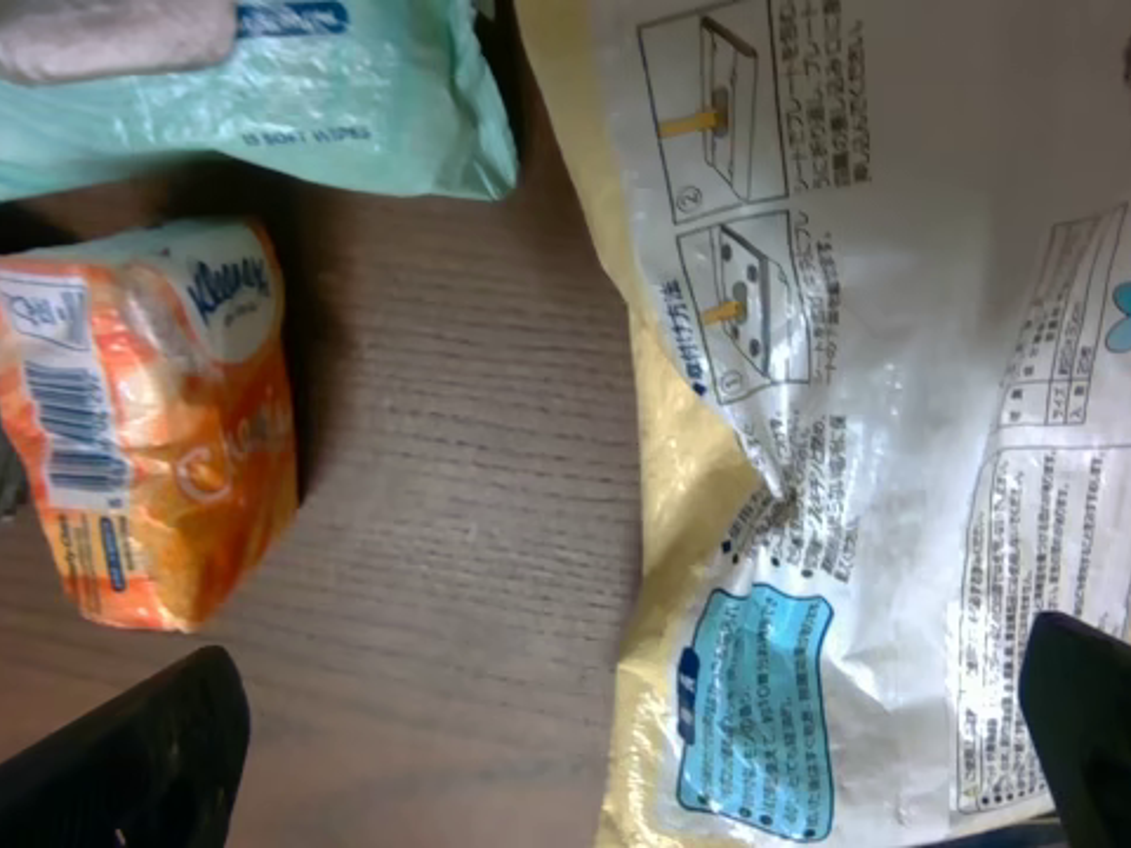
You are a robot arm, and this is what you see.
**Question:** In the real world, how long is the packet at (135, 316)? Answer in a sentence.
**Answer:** It comes to about 2.8 inches.

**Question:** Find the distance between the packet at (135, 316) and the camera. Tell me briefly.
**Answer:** 4.8 inches.

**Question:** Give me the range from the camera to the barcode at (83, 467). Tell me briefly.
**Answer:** About 5.2 inches.

